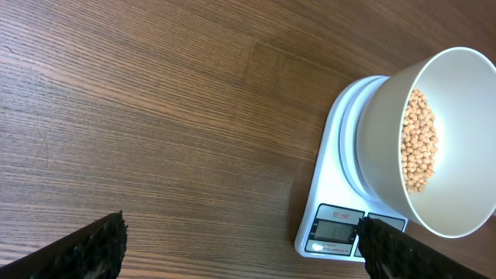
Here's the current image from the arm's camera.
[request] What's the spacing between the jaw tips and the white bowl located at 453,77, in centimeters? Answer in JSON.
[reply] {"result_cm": 28.1}
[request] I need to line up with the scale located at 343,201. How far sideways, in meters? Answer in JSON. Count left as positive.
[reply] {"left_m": -0.103}
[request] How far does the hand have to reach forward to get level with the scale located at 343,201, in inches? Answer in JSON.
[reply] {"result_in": 5.7}
